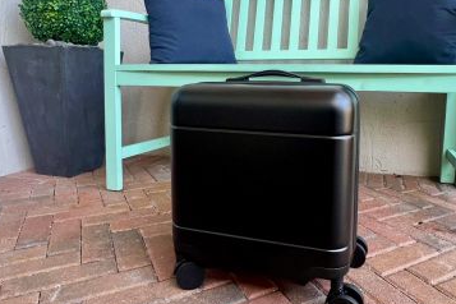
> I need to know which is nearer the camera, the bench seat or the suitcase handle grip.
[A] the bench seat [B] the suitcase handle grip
B
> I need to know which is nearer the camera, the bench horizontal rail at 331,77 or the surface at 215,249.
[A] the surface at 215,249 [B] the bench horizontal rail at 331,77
A
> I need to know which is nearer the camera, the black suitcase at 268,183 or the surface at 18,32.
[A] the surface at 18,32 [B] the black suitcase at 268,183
B
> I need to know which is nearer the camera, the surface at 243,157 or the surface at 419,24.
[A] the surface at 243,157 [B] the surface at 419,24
A
